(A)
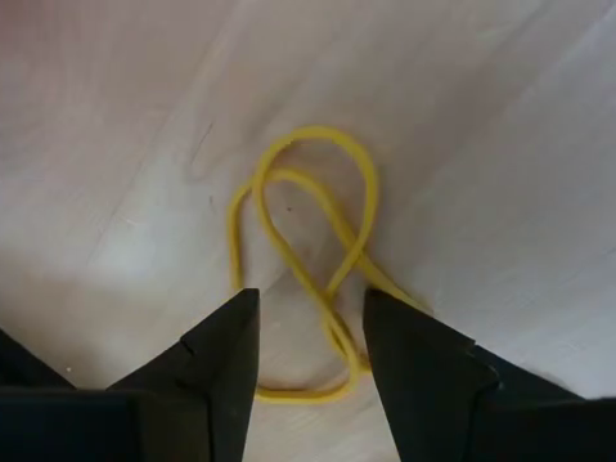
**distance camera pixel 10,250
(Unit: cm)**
12.5 centimeters

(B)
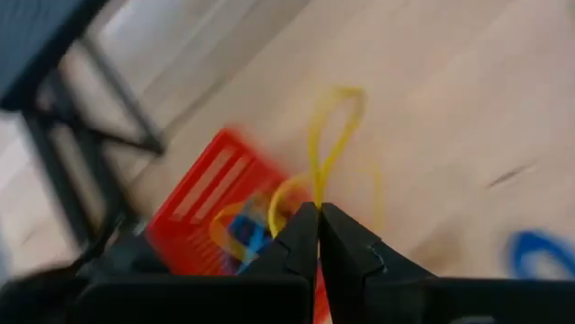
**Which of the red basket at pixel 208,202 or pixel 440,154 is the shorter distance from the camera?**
pixel 440,154

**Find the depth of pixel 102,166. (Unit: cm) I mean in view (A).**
10.4 centimeters

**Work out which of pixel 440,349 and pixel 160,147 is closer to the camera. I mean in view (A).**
pixel 440,349

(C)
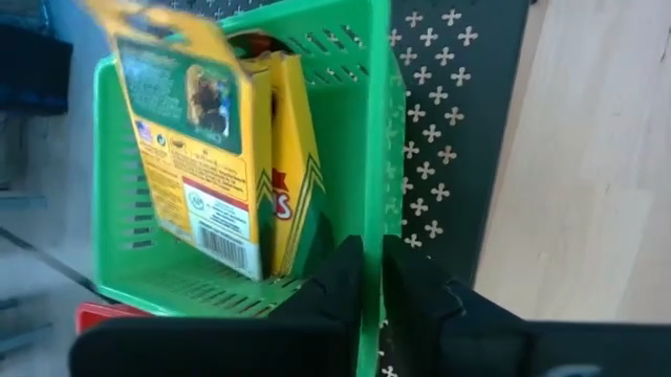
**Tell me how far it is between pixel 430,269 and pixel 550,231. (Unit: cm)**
22.5 centimeters

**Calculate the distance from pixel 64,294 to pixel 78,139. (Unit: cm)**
107.0 centimeters

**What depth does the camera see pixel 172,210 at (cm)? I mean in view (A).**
10.6 centimeters

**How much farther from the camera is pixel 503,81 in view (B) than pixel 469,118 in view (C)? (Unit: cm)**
9.9 centimeters

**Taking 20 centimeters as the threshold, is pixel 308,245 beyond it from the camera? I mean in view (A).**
no

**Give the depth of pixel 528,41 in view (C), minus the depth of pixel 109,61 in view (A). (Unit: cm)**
16.4 centimeters

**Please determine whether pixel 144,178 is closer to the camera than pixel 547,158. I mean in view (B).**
no

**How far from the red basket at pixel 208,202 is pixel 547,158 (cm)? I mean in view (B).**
27.7 centimeters

